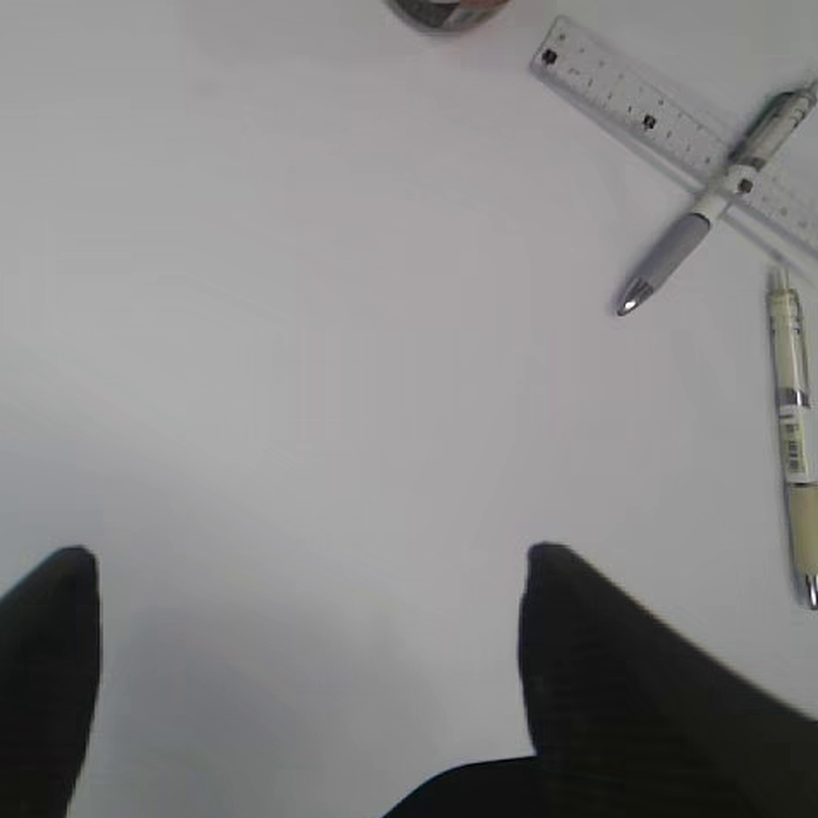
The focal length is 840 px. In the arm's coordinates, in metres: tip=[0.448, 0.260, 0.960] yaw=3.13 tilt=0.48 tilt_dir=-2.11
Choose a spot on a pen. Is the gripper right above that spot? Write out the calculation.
Pen: pixel (786, 317)
Going straight down, the gripper lands at: (173, 496)
Gap right in the picture ≈ 0.253 m
Gap up in the picture ≈ 0.072 m
Picture right, in the arm's axes = (cos(yaw), sin(yaw)) = (cos(3.13), sin(3.13)) = (-1.000, 0.012)
Picture up, in the arm's axes = (-sin(yaw), cos(yaw)) = (-0.012, -1.000)
Move = gap right × picture right + gap up × picture up = 0.253 × (-1.000, 0.012) + 0.072 × (-0.012, -1.000) = (-0.254, -0.069) m
New position = tip + move = (0.448, 0.260) + (-0.254, -0.069) = (0.194, 0.191) m
Distance to move = √((-0.254)² + (-0.069)²) = 0.263 m
Lined up (within 0.02 m)? 0.263 ≥ 0.02, so no
